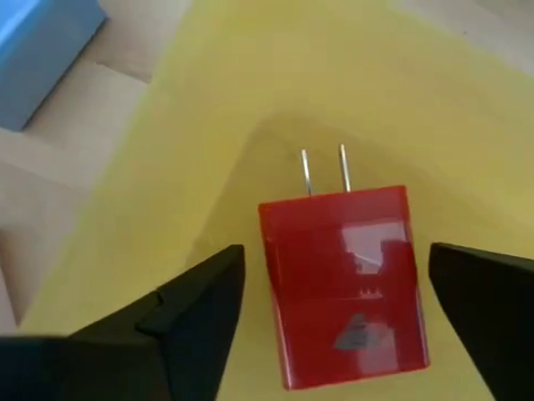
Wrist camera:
which one closer to gripper, the blue block at <21, 38> or the red plug block at <337, 234>? Answer in JSON.

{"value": "red plug block"}

